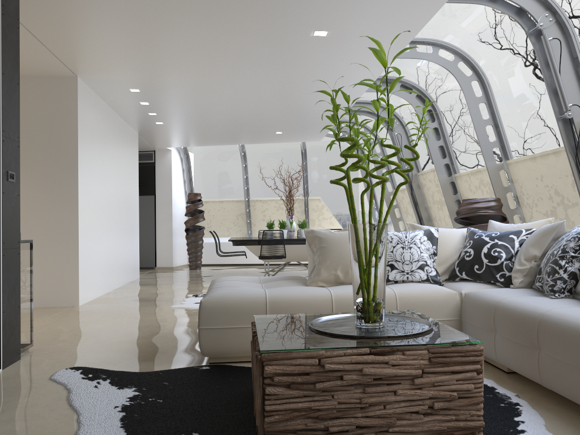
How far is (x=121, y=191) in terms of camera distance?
8.65 m

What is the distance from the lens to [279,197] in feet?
42.9

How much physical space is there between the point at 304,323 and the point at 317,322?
8 centimetres

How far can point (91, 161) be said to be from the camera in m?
6.91

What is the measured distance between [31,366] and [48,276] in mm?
3074

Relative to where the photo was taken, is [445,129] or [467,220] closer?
[467,220]

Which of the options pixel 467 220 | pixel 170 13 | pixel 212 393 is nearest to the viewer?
pixel 212 393

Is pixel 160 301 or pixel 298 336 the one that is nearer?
pixel 298 336

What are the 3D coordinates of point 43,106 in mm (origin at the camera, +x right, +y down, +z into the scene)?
(-3101, -1392, 6315)

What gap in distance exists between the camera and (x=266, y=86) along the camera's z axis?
6972 millimetres

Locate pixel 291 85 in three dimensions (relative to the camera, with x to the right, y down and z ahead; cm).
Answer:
(3, -182, 691)

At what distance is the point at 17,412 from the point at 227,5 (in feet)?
11.6

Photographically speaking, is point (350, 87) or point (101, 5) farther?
point (350, 87)

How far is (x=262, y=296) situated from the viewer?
11.4 feet

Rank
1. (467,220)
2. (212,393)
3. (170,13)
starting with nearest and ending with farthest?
(212,393) < (170,13) < (467,220)

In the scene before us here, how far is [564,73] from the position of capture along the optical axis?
4731 millimetres

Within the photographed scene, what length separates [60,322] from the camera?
5.16 metres

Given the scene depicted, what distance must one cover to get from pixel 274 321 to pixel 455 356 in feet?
3.20

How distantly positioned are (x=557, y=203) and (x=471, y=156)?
1879 millimetres

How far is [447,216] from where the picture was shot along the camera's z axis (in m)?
8.60

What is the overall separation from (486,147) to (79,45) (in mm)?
4909

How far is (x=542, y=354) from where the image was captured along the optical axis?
262cm

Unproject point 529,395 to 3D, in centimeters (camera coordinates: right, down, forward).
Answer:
(130, 96, 272)
